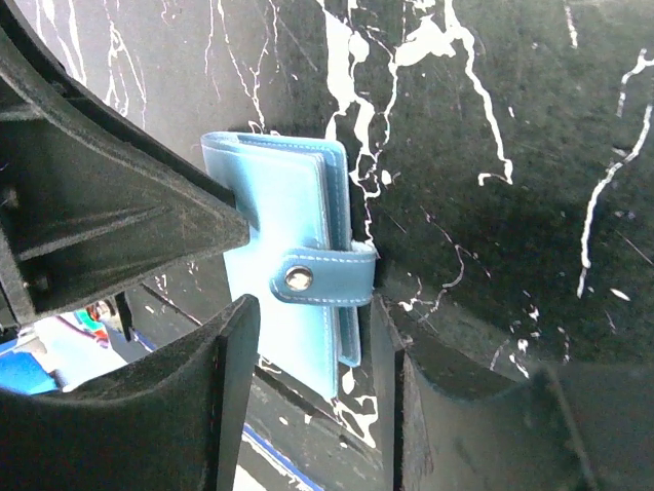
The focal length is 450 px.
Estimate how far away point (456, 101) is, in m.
0.130
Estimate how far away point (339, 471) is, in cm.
26.6
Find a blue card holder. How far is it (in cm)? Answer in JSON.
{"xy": [303, 267], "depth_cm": 16.4}
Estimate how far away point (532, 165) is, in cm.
12.4
